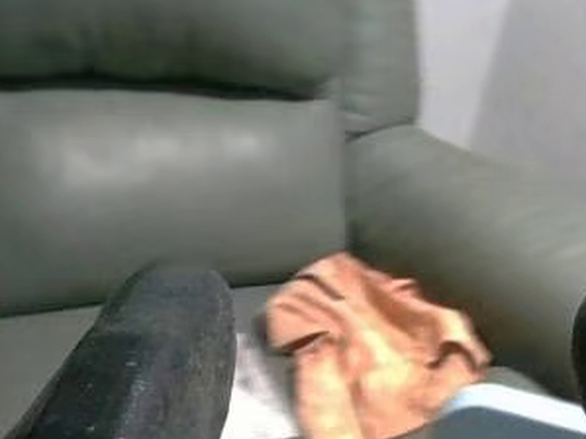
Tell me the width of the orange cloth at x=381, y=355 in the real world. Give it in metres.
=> Close to 0.194 metres.
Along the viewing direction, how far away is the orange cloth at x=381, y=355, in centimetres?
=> About 87.9 centimetres from the camera.
